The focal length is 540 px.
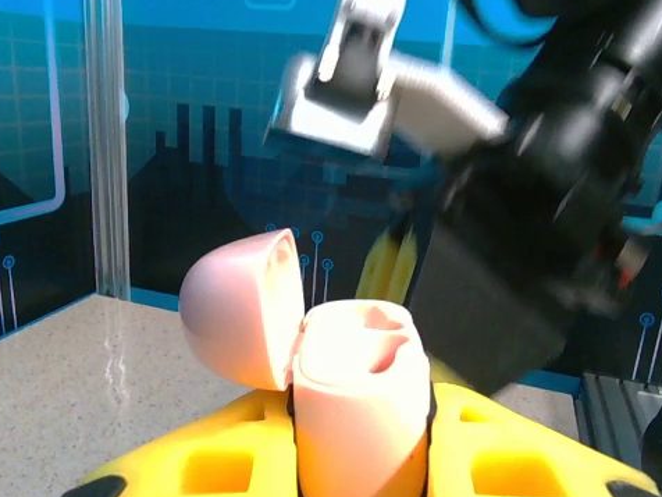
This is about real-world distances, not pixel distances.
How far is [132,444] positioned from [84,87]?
53.2 cm

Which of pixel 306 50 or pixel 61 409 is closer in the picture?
pixel 61 409

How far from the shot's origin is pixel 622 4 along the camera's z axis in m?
0.19

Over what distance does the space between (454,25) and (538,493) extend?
0.67 metres

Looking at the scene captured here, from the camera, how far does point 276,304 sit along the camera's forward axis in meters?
0.08

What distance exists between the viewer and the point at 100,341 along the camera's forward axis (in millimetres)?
720

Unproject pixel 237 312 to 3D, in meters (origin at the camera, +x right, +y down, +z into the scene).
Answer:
(-0.013, 0.009, 0.075)

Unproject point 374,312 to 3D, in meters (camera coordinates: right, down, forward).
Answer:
(0.007, 0.011, 0.092)

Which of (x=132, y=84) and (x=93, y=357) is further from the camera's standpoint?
(x=132, y=84)

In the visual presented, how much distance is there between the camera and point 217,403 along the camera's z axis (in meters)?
0.60

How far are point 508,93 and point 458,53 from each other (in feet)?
1.64

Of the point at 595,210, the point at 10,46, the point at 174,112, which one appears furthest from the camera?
the point at 174,112

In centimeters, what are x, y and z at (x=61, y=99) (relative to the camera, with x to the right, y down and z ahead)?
(-38.0, -21.1, 76.9)

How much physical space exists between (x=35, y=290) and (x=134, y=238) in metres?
0.17

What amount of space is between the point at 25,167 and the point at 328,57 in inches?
27.63

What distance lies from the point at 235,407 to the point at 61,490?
0.48 m

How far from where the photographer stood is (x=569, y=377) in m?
0.71

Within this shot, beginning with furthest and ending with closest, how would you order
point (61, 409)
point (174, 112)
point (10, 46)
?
point (174, 112) > point (10, 46) > point (61, 409)

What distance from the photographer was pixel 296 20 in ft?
2.32

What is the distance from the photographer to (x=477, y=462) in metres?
0.07

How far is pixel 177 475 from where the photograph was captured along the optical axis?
0.220ft

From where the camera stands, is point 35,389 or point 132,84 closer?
point 35,389

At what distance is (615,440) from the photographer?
569 millimetres
